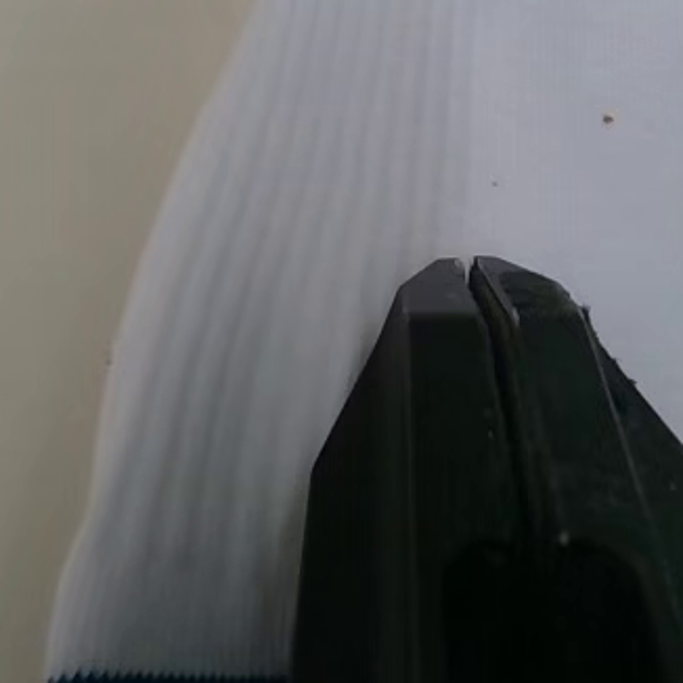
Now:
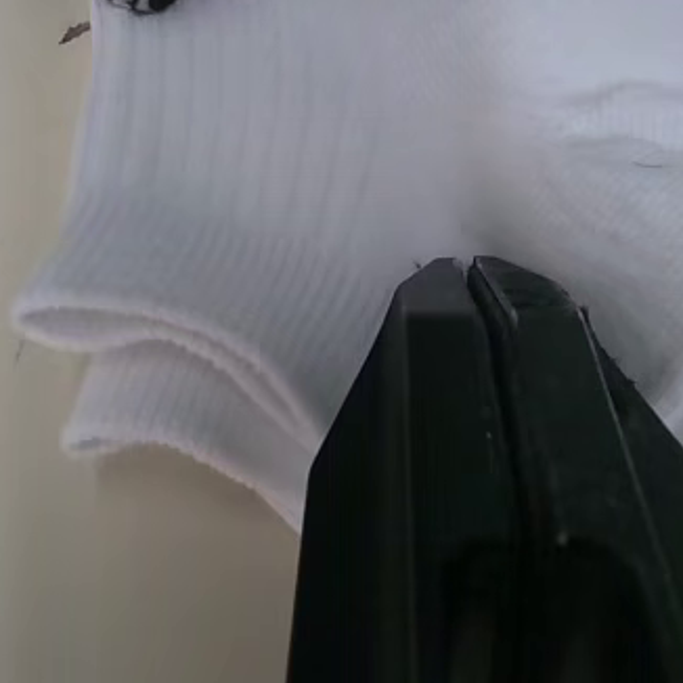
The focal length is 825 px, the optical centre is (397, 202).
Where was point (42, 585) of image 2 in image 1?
[49, 420]
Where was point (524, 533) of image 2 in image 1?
on the gripper
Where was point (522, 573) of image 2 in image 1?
on the gripper
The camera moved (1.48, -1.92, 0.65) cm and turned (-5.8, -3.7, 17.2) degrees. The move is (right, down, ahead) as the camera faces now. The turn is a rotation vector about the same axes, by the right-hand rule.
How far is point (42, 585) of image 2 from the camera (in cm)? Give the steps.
Same point in image 1: (49, 420)
Lens distortion: too large to triangulate
Depth ~ 9.7 cm
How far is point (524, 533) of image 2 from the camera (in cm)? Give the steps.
Same point in image 1: it moves with the camera, so can't triangulate
Depth ~ 5.7 cm
